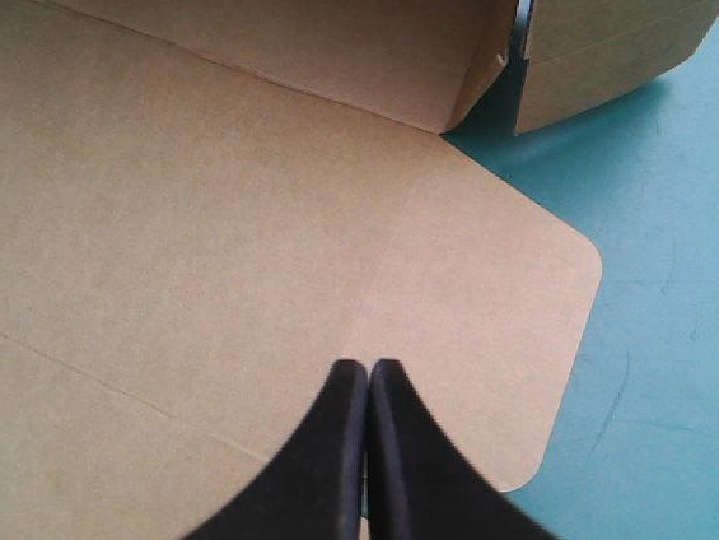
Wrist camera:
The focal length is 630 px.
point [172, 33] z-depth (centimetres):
36.6
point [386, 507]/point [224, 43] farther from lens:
point [224, 43]
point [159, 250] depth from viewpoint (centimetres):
33.0
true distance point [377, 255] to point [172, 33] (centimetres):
18.4
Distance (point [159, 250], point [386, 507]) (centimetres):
27.6
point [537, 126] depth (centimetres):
31.8
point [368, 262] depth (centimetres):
31.6
